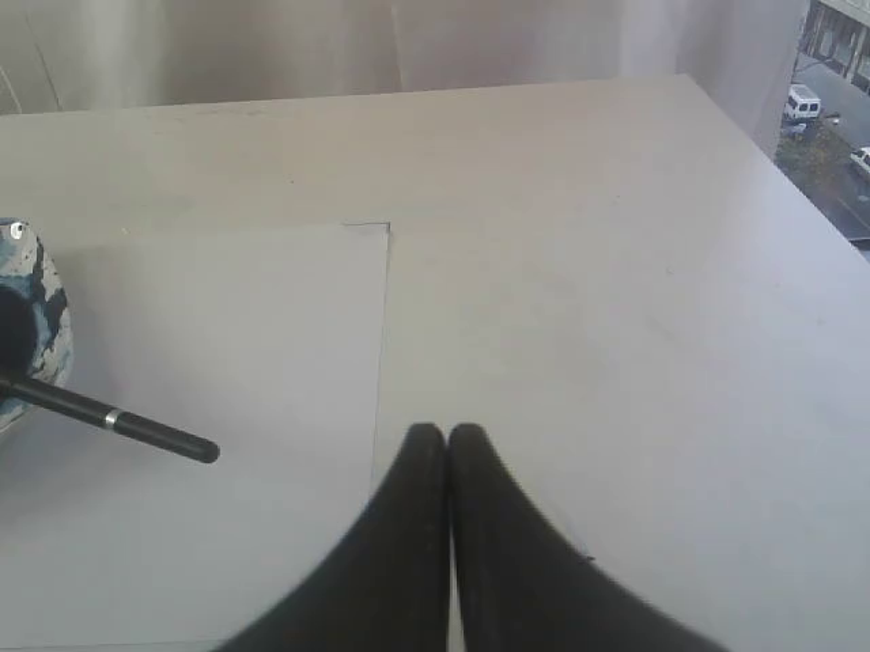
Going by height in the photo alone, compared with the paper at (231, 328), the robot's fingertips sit lower.
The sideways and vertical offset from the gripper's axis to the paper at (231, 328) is 120mm left and 84mm down.
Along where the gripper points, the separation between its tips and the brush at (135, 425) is 138mm.
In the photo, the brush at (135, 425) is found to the left of the gripper.
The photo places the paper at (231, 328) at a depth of 403mm.
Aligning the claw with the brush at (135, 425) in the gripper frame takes 121mm left and 70mm down.
